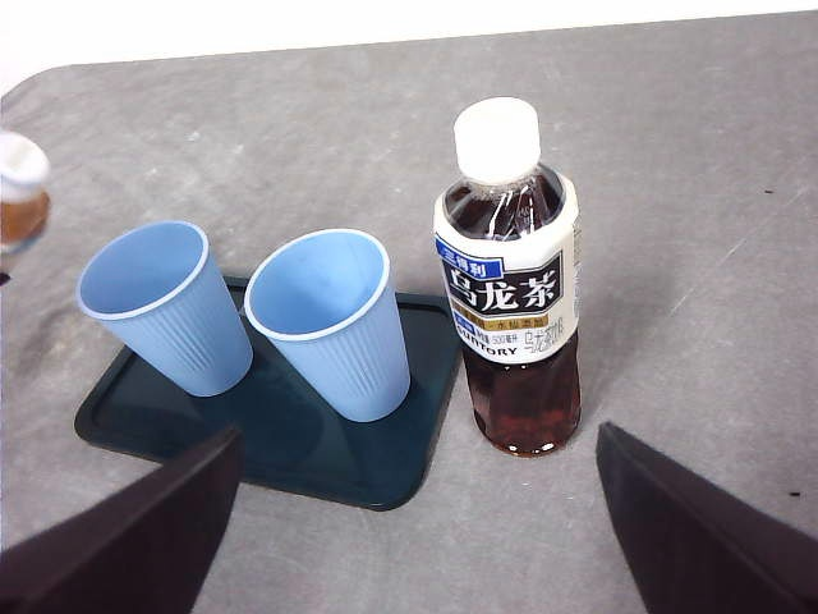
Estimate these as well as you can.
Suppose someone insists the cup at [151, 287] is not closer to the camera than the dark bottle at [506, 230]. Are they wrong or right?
right
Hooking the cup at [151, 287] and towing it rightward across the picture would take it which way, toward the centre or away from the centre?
toward the centre
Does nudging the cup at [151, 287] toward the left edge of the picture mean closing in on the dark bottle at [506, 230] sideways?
no
